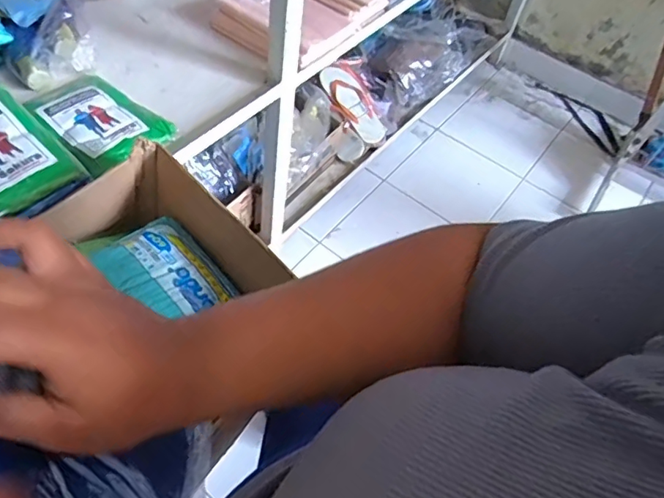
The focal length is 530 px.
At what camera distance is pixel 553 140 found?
6.051 ft

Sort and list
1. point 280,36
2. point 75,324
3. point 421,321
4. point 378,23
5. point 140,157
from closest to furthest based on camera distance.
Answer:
point 75,324 < point 421,321 < point 140,157 < point 280,36 < point 378,23

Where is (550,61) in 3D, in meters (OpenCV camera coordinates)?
(0.797, -0.695, 1.968)

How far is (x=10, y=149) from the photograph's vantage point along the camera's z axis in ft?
2.108

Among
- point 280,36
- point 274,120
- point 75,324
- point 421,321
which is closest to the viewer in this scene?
point 75,324

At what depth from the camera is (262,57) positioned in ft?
2.863

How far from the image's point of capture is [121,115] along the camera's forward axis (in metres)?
0.765

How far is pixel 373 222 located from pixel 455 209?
0.269 metres

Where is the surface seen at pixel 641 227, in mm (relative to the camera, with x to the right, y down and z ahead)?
(162, -13, 294)

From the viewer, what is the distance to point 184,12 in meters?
0.969

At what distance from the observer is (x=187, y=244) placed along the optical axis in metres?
0.653

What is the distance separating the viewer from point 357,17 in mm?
908

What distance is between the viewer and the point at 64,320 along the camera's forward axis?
0.236 meters

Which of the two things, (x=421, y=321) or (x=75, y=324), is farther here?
(x=421, y=321)

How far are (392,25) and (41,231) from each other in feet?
5.086

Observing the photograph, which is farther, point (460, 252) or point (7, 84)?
point (7, 84)

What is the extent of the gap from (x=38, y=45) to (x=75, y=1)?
15.4 cm

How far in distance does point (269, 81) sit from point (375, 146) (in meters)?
0.631

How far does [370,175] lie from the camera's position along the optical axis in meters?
1.615

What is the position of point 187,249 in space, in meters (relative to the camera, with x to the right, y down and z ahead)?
(-0.179, -0.001, 0.646)

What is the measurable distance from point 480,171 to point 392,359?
1.482 metres

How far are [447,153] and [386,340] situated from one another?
58.72 inches

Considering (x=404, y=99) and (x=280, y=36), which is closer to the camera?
(x=280, y=36)
